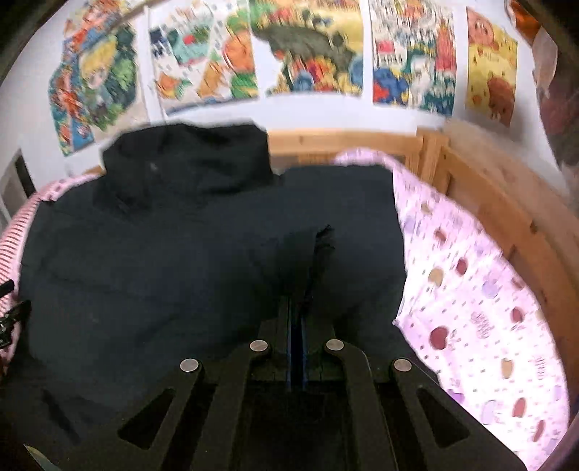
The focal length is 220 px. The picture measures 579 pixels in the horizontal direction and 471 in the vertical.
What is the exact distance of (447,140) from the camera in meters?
0.412

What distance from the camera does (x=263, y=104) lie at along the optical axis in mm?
465

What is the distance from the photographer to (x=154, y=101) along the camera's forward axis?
1.390 feet

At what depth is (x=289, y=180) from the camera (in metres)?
0.242

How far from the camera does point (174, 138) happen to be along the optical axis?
0.253 m

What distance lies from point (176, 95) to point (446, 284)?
0.662 metres

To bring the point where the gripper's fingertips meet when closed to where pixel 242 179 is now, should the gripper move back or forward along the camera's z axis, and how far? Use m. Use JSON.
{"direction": "forward", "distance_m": 0.128}

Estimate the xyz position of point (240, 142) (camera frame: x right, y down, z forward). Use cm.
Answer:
(-6.0, -12.0, 23.8)

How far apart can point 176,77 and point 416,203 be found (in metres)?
0.600

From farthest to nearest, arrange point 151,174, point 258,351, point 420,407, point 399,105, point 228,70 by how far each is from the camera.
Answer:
point 399,105, point 228,70, point 151,174, point 258,351, point 420,407

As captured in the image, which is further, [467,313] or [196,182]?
[196,182]

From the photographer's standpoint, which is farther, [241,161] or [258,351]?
[241,161]

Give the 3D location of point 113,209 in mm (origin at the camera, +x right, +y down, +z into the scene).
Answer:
(-252, -51, 238)

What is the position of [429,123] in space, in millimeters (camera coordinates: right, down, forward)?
(381, -337, 463)

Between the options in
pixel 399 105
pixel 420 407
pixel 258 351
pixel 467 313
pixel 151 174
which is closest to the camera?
pixel 420 407

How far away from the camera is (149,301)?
13.1 cm

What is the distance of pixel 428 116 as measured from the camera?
45.0cm

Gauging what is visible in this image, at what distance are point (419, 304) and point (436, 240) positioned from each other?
76 millimetres

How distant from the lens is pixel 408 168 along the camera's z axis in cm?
49.9

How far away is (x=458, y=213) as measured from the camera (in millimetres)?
225

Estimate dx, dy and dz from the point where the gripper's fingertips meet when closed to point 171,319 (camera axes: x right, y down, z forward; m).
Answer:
(-0.082, 0.013, -0.001)

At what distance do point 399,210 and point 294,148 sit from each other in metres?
0.335

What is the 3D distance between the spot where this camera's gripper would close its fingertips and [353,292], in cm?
5.1

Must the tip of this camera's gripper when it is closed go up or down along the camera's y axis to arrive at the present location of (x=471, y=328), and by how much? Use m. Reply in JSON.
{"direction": "down", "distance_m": 0.034}

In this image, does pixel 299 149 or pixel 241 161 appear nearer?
pixel 241 161

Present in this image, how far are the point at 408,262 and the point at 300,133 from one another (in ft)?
1.314

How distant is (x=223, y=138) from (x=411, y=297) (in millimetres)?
268
